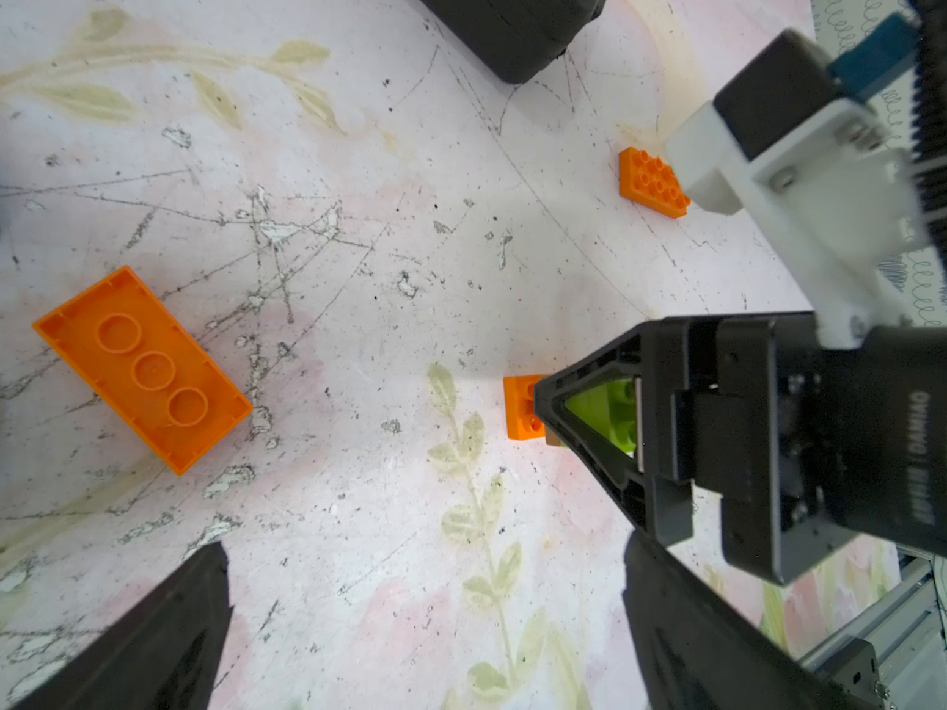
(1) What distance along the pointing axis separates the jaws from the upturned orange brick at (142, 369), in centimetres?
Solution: About 5.8 centimetres.
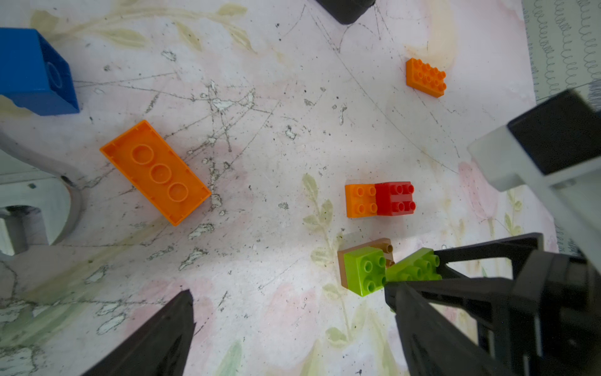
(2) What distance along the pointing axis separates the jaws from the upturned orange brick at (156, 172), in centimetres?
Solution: About 6.8 centimetres.
